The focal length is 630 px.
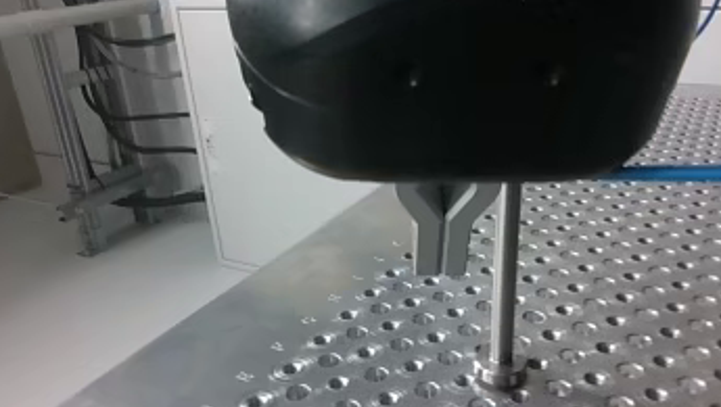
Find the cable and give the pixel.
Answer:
(713, 174)

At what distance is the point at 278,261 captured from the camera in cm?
31.7

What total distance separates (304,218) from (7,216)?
1283mm

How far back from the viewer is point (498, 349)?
8.56 inches

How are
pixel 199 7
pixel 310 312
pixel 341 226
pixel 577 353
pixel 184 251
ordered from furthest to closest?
pixel 184 251 > pixel 199 7 > pixel 341 226 > pixel 310 312 > pixel 577 353

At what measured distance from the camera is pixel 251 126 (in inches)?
61.42

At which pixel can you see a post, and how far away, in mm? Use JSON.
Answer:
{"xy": [506, 270], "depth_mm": 205}

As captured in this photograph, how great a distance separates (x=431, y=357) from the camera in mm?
234

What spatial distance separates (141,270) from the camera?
183.1cm

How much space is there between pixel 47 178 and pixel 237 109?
1.324 m

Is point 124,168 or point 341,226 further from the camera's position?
point 124,168

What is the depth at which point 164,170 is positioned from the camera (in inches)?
81.90

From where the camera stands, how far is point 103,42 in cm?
187.8

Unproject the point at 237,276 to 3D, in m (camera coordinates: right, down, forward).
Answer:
(-0.338, 0.201, 1.759)

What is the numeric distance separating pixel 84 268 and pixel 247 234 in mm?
519

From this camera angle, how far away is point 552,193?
0.377 m

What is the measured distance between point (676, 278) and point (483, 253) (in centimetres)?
8.7

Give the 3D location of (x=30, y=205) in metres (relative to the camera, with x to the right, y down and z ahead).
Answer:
(-1.185, 0.009, 2.354)

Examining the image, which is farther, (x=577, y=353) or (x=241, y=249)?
(x=241, y=249)
